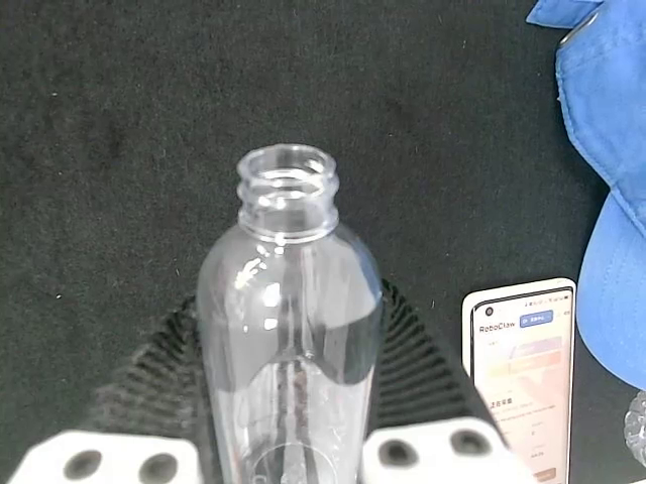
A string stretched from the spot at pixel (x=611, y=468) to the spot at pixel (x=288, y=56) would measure 12.1 in.
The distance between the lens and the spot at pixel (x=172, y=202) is 7.8 in.
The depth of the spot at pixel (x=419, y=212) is 9.0 in.
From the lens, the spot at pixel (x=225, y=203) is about 8.0 in away.
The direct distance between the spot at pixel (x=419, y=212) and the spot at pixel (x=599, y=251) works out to 4.3 in.
